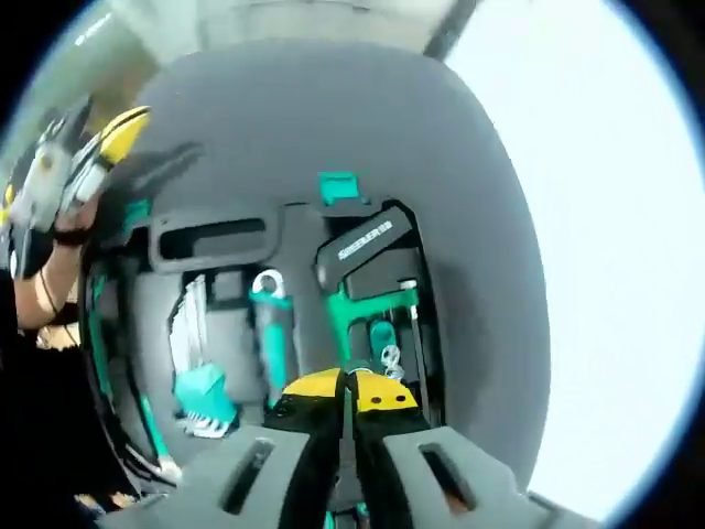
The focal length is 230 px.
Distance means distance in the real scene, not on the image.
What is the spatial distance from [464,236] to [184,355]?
29.7 centimetres

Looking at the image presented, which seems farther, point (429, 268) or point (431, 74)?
point (431, 74)

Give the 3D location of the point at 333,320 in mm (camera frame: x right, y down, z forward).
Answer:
(-12, 41, 168)

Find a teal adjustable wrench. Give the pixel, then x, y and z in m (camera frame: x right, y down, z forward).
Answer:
(271, 325), at (-0.055, 0.043, 0.155)

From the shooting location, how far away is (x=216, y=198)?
200 millimetres

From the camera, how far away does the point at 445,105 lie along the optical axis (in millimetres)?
313

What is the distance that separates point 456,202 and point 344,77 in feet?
0.836

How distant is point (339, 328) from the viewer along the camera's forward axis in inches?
6.60

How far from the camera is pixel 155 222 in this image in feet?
0.487

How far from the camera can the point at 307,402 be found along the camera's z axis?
7.2 centimetres

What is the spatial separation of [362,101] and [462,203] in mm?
193

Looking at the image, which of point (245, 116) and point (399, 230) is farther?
point (245, 116)

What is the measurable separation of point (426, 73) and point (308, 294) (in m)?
0.489

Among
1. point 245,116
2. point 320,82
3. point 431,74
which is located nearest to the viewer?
point 245,116

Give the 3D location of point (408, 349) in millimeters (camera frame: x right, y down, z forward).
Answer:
(47, 68, 173)

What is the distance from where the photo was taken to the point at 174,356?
13.4cm

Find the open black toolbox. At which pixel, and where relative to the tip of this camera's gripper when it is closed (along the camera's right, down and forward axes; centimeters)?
(311, 251), offset (-4.0, -6.5, 4.7)

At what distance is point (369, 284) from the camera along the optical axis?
0.181m

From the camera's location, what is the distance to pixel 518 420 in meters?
0.196
